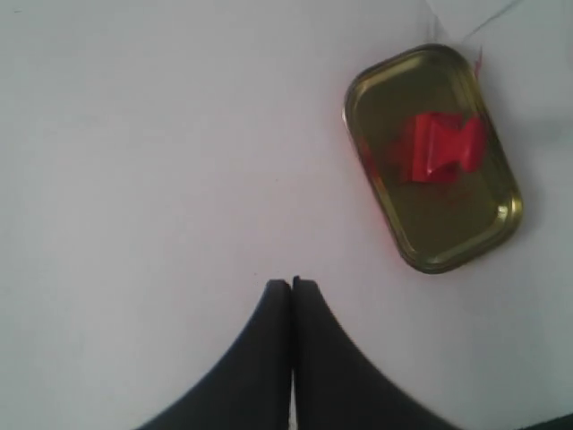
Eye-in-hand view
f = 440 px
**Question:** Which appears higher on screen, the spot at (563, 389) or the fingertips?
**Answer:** the fingertips

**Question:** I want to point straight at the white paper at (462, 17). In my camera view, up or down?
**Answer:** up

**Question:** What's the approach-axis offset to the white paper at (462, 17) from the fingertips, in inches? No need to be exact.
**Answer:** 8 inches

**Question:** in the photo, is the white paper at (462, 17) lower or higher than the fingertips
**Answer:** higher

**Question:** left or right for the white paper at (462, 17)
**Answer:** right

